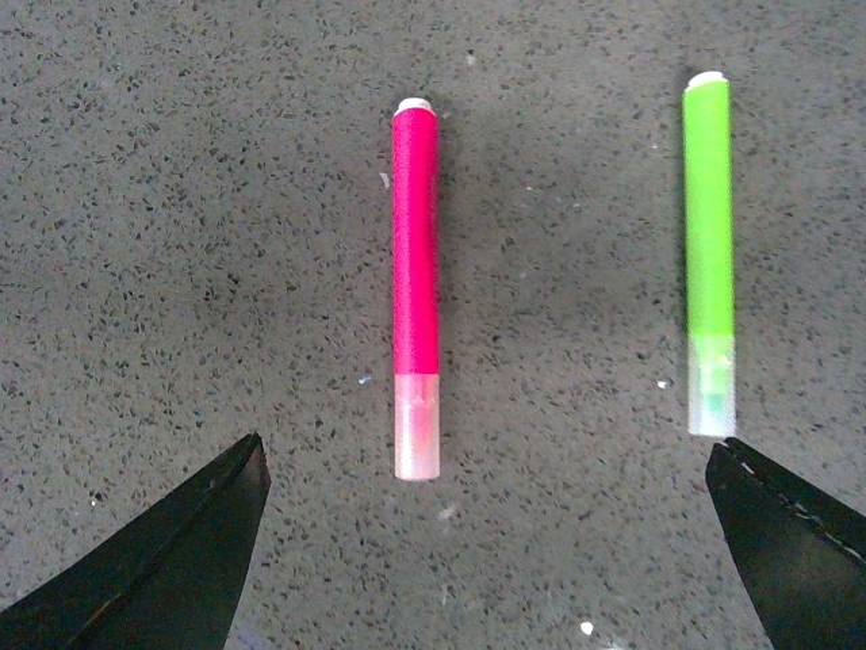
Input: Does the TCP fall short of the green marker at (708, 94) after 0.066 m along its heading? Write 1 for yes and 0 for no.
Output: 1
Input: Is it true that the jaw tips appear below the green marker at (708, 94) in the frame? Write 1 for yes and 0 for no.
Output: 1.
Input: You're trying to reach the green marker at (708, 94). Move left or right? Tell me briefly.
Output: Right!
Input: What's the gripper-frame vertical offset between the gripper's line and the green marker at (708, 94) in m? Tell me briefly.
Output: Looks like 0.048 m up.
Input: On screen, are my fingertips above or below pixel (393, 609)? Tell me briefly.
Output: In the image, the fingertips are above pixel (393, 609).
